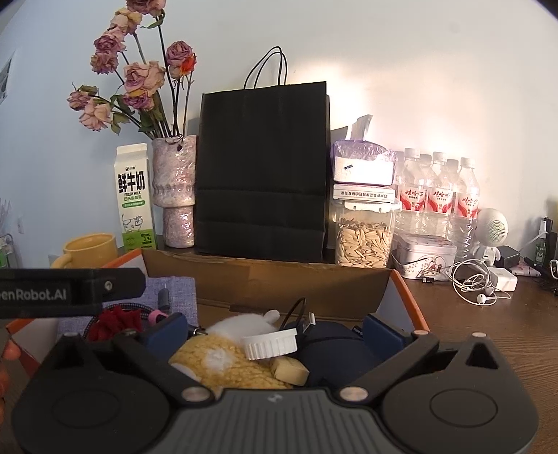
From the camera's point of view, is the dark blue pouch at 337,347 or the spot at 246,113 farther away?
the spot at 246,113

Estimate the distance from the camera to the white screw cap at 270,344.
roughly 16.6cm

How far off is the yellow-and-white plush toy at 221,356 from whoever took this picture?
roughly 16.1cm

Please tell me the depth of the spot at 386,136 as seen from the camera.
roughly 50.2cm

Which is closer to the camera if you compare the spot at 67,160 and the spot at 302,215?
the spot at 302,215

